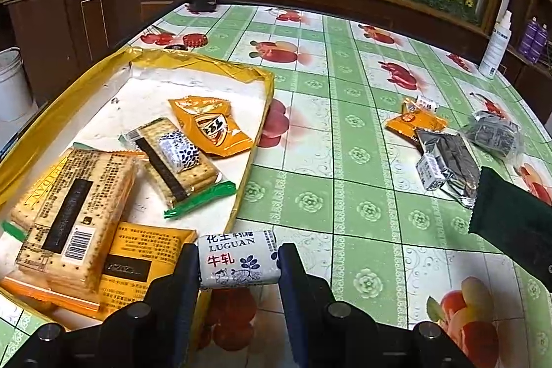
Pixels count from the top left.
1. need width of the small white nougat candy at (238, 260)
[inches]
1.1 inches
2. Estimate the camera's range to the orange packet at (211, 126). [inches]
10.7 inches
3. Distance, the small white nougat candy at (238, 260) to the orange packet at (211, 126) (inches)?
7.1 inches
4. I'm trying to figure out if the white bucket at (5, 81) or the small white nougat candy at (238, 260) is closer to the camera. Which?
the small white nougat candy
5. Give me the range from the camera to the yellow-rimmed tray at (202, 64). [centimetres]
32.7 centimetres
